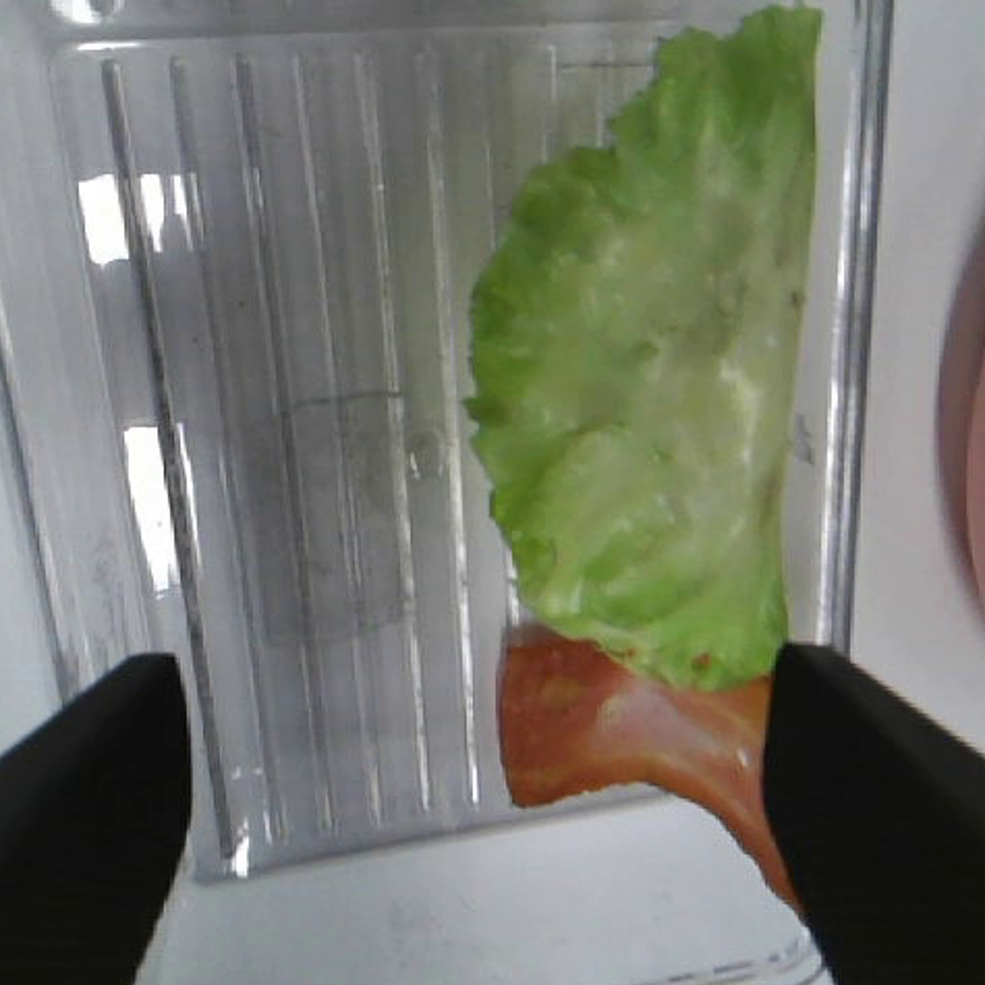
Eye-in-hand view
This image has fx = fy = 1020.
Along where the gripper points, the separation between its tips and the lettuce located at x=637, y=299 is 5 centimeters.
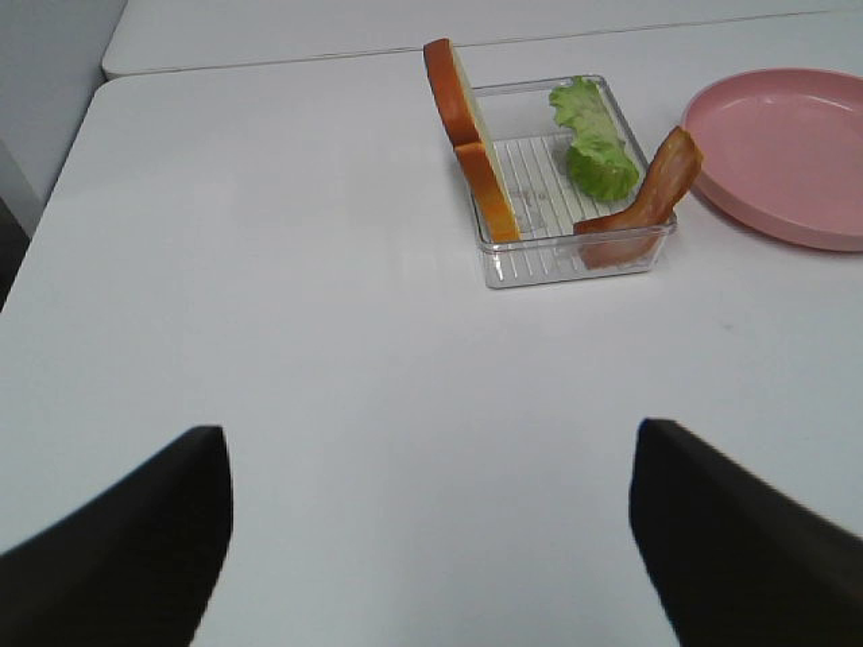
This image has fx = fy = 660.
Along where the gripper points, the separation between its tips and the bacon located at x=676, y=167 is 34 centimeters.
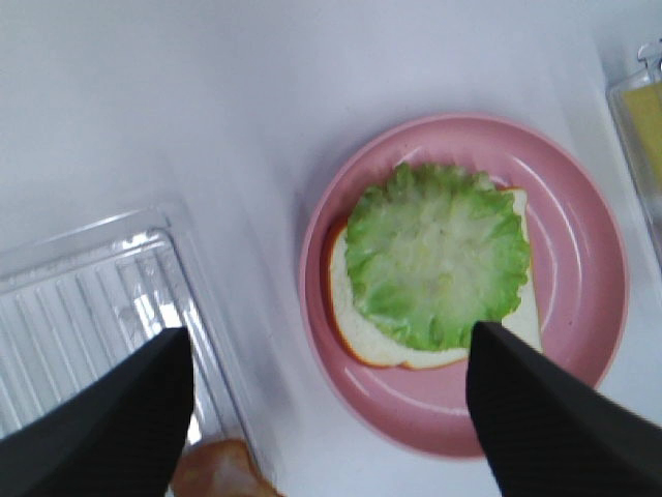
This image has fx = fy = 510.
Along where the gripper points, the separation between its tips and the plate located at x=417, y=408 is 16 centimeters.
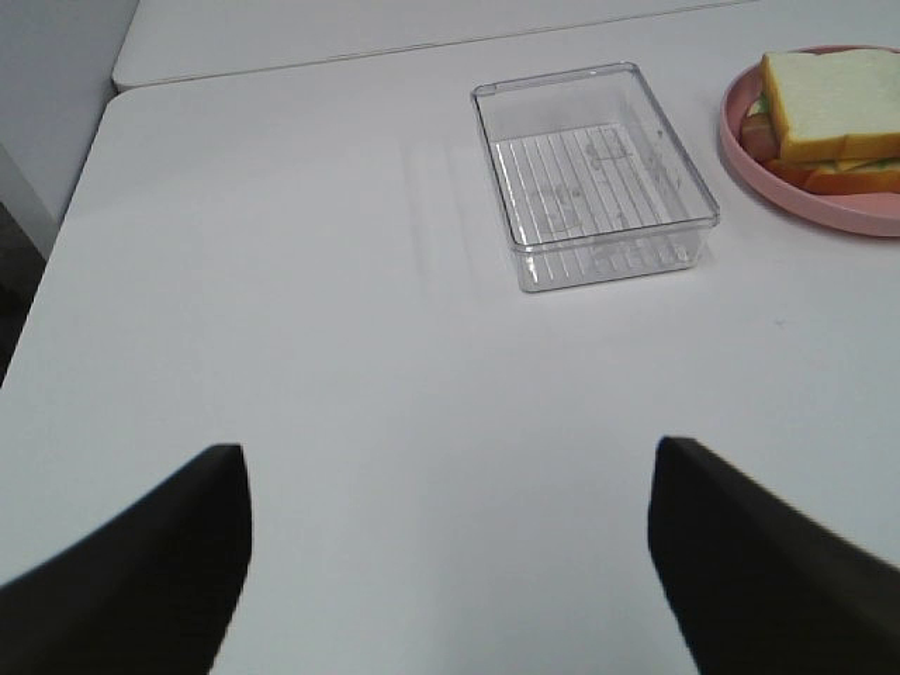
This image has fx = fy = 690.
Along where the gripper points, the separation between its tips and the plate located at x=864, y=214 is 35 centimeters.
